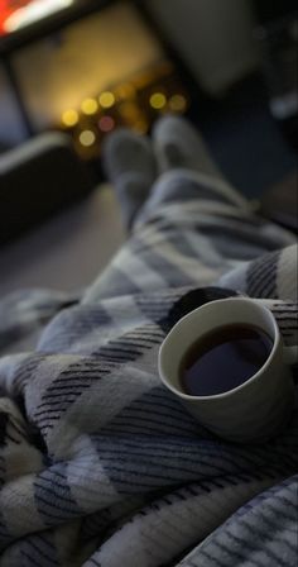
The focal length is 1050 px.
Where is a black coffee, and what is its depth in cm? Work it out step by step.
Location: (224, 360)
Edges: (181, 384), (267, 336)
Size in pixels = sqrt((267 - 181)^2 + (384 - 336)^2) = 98 px
Actual size: about 7.2 cm
Depth = focal length * actual size / size in pixels = 1050 * 7.2 / 98 = 77.1 cm
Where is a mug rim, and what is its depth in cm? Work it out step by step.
Location: (241, 385)
Edges: (167, 386), (273, 317)
Size in pixels = sqrt((273 - 167)^2 + (386 - 317)^2) = 126 px
Actual size: about 8.8 cm
Depth = focal length * actual size / size in pixels = 1050 * 8.8 / 126 = 73.3 cm
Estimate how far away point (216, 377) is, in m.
0.760
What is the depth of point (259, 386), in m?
0.721
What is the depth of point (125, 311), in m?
0.967
